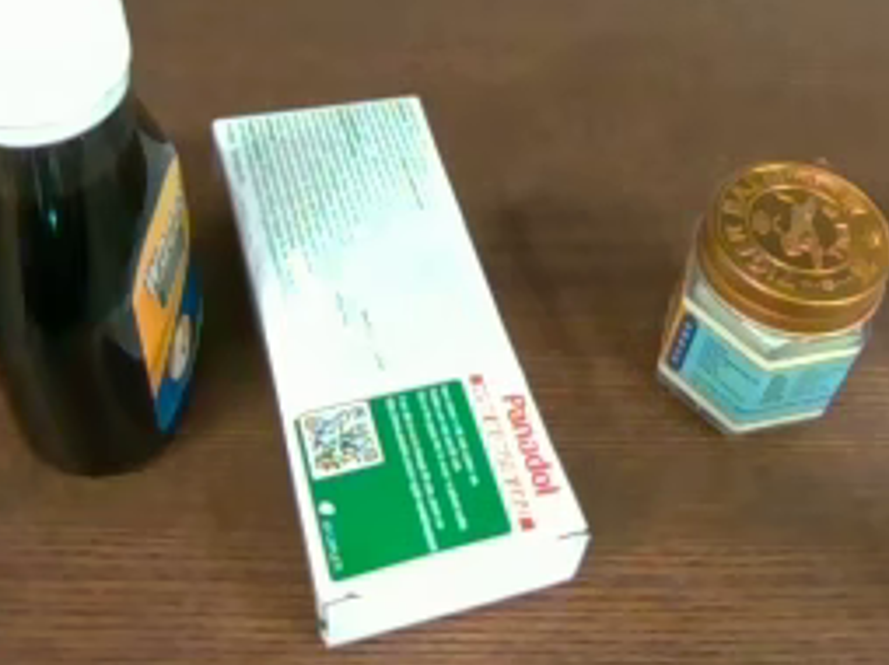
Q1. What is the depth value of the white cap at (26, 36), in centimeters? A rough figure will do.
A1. Somewhere near 17 cm.

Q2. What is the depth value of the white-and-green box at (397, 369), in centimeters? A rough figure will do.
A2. Somewhere near 23 cm.

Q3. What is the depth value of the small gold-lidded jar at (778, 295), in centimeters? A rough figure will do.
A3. Somewhere near 23 cm.

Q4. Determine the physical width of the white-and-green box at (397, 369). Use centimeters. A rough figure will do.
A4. Roughly 5 cm.

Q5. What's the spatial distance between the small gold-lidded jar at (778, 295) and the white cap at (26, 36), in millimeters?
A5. That's roughly 145 mm.

